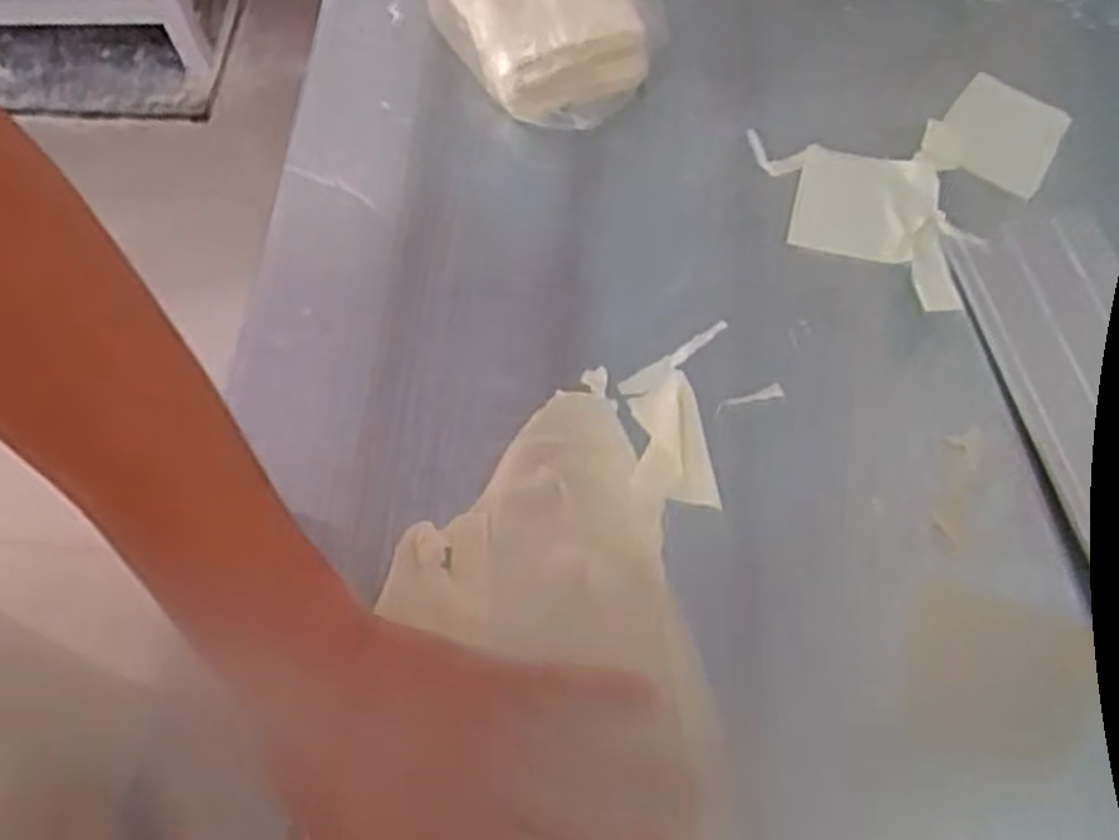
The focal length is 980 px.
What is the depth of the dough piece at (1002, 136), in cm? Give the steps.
Opposite edges: (928, 121), (1044, 178)
Real span ≈ 8.0 cm
Span in pixels = √((1044 - 928)² + (178 - 121)²) = 129 px
Distance = focal length · real span / span in pixels = 980 · 8.0 / 129 = 60.8 cm
